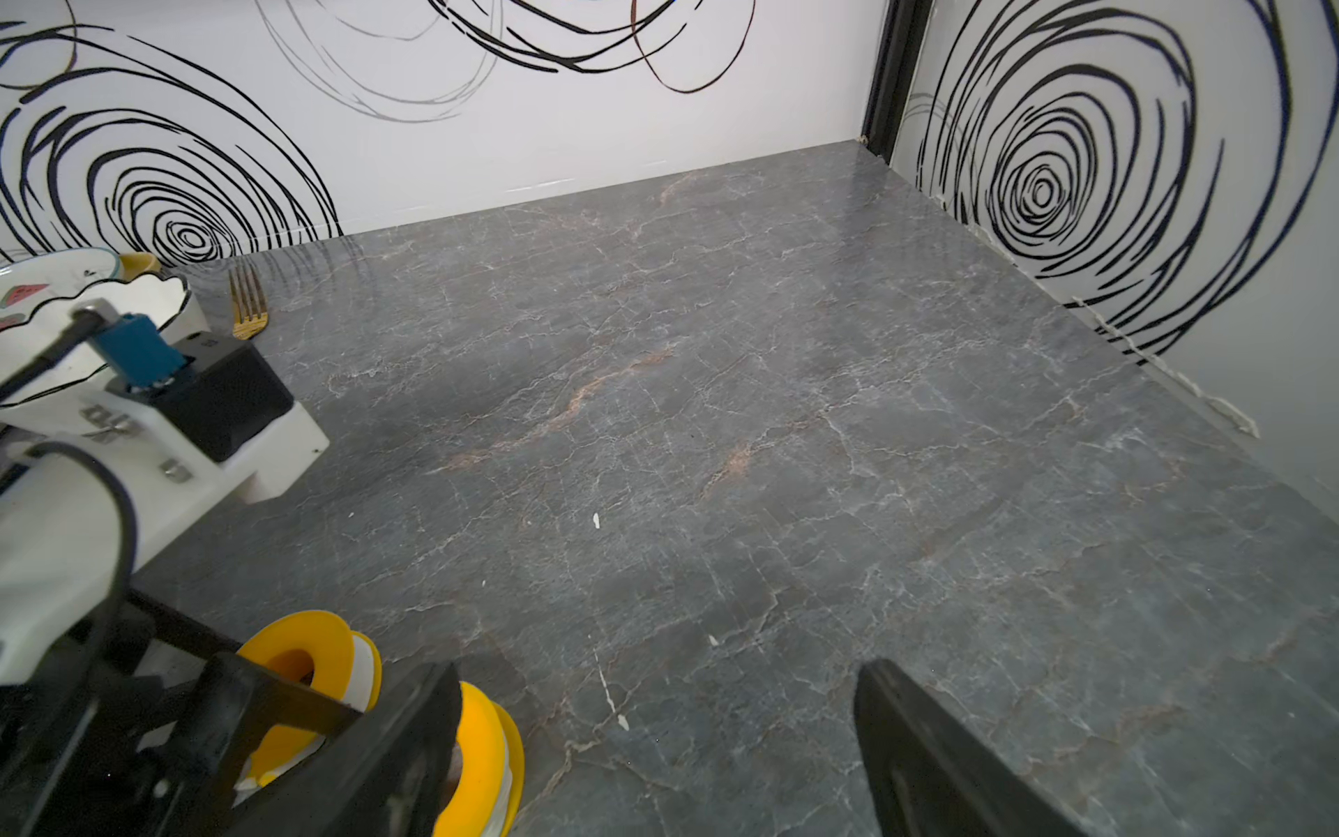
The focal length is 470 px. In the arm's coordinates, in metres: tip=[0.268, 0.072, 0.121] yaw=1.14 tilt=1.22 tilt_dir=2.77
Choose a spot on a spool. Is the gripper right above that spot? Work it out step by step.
Spool: pixel (309, 646)
Spot straight below the gripper: (701, 779)
Gap right in the image ≈ -0.151 m
Gap up in the image ≈ 0.035 m
Image right, in the arm's axes = (cos(yaw), sin(yaw)) = (cos(1.14), sin(1.14)) = (0.418, 0.909)
Image up, in the arm's axes = (-sin(yaw), cos(yaw)) = (-0.909, 0.418)
Move = gap right × image right + gap up × image up = -0.151 × (0.418, 0.909) + 0.035 × (-0.909, 0.418) = (-0.095, -0.123) m
Goal = tip + move = (0.268, 0.072) + (-0.095, -0.123) = (0.173, -0.051) m
Distance to move = √((-0.095)² + (-0.123)²) = 0.155 m
Lined up (within 0.02 m)? 0.155 ≥ 0.02, so no
